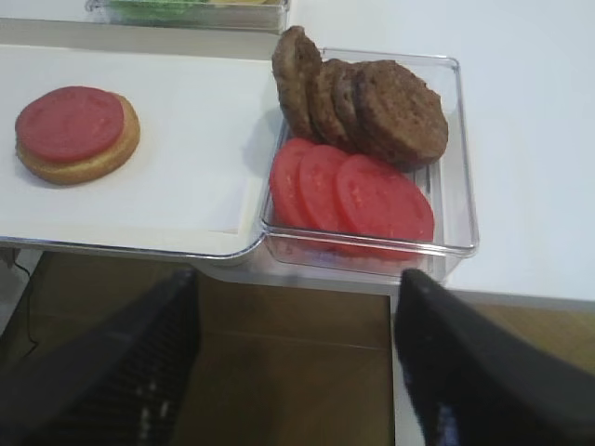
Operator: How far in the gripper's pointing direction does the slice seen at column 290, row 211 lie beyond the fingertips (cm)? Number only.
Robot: 15.8
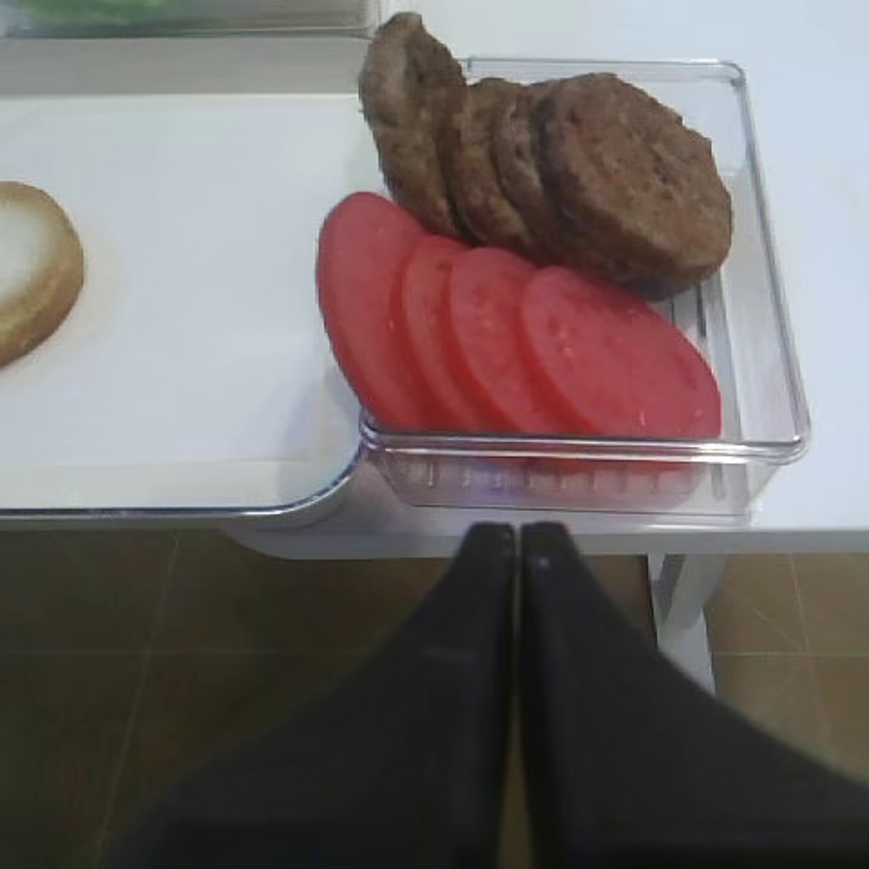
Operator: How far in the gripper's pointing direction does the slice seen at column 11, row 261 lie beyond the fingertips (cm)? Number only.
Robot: 22.9
